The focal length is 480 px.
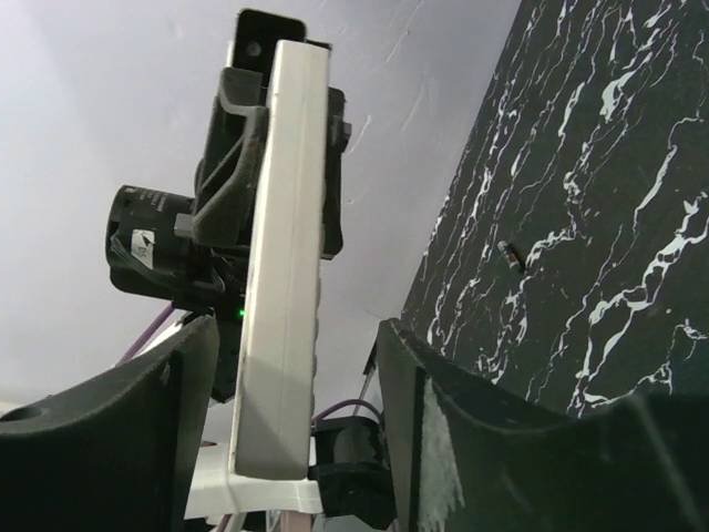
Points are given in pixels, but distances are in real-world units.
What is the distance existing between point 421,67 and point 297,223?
1.931 feet

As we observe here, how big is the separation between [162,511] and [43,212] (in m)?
0.672

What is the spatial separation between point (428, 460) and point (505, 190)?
0.512 m

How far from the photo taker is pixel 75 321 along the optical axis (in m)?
0.681

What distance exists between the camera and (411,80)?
2.185ft

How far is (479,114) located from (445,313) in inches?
10.99

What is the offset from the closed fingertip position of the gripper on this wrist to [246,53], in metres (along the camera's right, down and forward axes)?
(-0.044, -0.143, 0.128)

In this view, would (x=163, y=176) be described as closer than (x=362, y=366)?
Yes

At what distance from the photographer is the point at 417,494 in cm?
9.5

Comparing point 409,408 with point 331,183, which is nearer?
point 409,408

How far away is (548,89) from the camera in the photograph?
53.1 cm

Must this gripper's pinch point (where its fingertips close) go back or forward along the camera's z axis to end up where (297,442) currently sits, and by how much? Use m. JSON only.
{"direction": "back", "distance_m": 0.026}

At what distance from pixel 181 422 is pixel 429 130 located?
641 millimetres

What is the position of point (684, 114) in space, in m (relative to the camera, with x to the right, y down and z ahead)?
(0.234, -0.108, 0.357)

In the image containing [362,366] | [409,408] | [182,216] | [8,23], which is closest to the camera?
[409,408]

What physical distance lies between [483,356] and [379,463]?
0.158m

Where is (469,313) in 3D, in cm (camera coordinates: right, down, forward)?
(13.0, 5.4, 56.0)

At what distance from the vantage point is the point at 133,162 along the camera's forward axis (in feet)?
2.071

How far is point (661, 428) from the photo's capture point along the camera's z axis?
35 millimetres

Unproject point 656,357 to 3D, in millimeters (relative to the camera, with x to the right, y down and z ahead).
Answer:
(196, 59, 324)

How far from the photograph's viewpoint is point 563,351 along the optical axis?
0.403 meters

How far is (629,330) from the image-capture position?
0.349m

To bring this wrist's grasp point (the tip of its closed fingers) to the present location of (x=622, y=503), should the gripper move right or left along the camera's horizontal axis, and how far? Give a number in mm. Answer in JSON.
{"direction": "right", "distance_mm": 40}

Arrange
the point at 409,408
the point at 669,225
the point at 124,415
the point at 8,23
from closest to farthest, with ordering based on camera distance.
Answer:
the point at 124,415 < the point at 409,408 < the point at 669,225 < the point at 8,23

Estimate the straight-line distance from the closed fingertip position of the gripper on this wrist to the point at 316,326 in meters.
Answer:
0.015

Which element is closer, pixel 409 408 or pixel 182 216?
pixel 409 408

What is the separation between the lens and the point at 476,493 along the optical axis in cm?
6.1
